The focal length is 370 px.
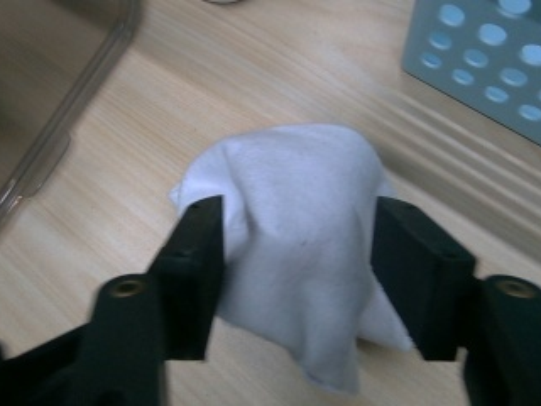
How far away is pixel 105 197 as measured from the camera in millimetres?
198

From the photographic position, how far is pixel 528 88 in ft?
0.443

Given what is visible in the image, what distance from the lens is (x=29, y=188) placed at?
8.13 inches

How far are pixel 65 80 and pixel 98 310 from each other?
20.0cm

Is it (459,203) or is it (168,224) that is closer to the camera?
(459,203)

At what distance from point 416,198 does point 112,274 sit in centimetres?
15.7

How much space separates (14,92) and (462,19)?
0.788ft

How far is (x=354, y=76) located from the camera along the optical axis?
0.604ft

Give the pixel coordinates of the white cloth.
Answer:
[303,229]

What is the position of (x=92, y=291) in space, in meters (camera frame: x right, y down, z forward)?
(-0.093, 0.046, 0.191)

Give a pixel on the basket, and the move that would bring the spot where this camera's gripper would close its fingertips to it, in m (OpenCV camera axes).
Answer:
(535, 93), offset (0.089, -0.046, 0.022)

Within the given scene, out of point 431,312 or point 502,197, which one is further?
point 502,197

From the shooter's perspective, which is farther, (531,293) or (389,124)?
(389,124)

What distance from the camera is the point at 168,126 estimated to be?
0.198m

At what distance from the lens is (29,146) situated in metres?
0.211

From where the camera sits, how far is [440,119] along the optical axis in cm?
17.4

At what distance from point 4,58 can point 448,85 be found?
0.255 metres

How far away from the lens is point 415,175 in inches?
6.78

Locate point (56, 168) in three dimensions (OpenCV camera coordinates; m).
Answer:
(-0.121, -0.020, 0.206)
